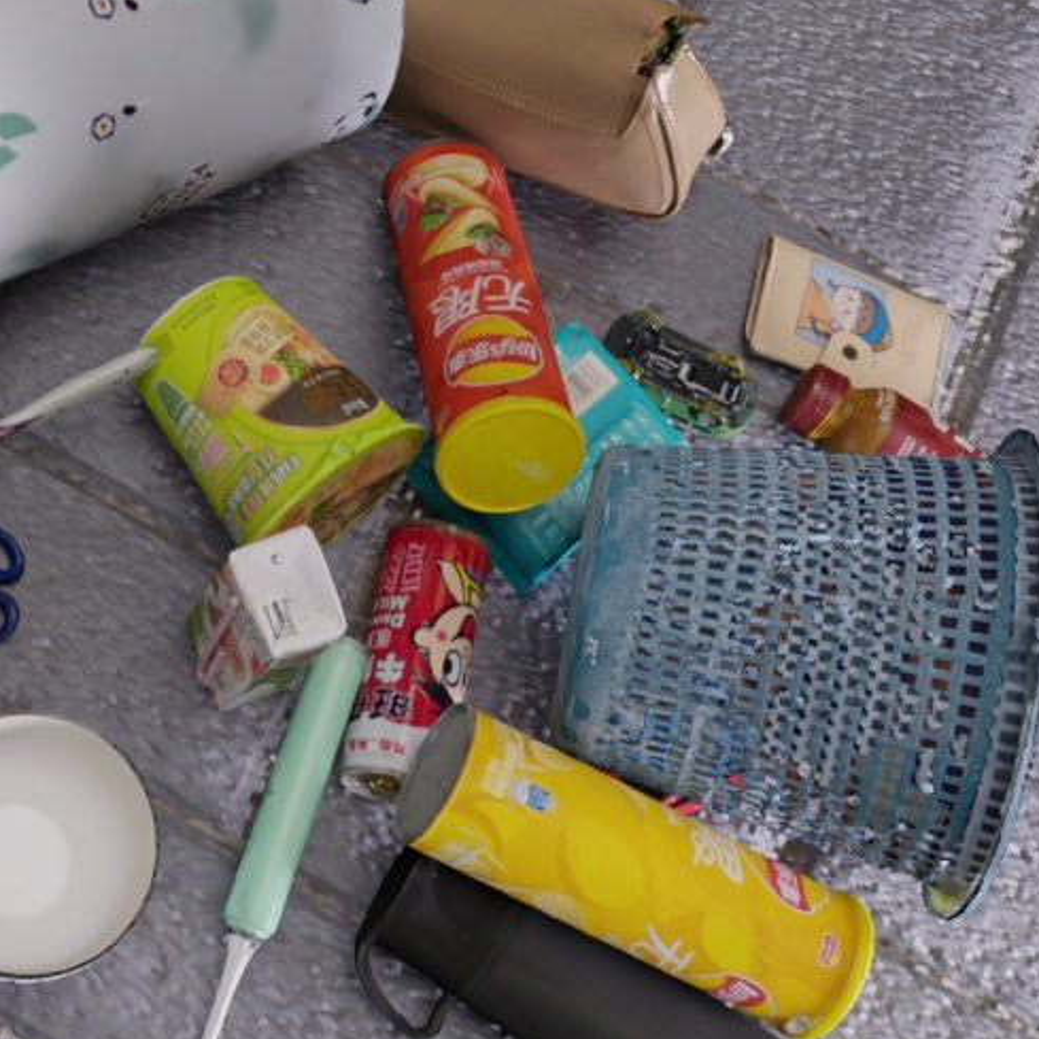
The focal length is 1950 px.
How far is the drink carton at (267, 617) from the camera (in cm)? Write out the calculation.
Opposite edges: (190, 643), (336, 589)
True size across the line of sight ~ 7.3 cm
Size in pixels = sqrt((336 - 190)**2 + (643 - 589)**2) = 156 px
Depth = focal length * true size / size in pixels = 1950 * 7.3 / 156 = 91.2 cm
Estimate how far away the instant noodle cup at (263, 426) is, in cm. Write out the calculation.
Opposite edges: (149, 327), (363, 515)
True size across the line of sight ~ 14.1 cm
Size in pixels = sqrt((363 - 149)**2 + (515 - 327)**2) = 285 px
Depth = focal length * true size / size in pixels = 1950 * 14.1 / 285 = 96.5 cm
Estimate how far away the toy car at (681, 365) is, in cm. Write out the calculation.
Opposite edges: (605, 334), (753, 412)
True size across the line of sight ~ 9.2 cm
Size in pixels = sqrt((753 - 605)**2 + (412 - 334)**2) = 167 px
Depth = focal length * true size / size in pixels = 1950 * 9.2 / 167 = 107.4 cm
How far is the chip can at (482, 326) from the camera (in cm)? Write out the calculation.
Opposite edges: (416, 147), (524, 509)
True size across the line of sight ~ 19.2 cm
Size in pixels = sqrt((524 - 416)**2 + (509 - 147)**2) = 378 px
Depth = focal length * true size / size in pixels = 1950 * 19.2 / 378 = 99.0 cm
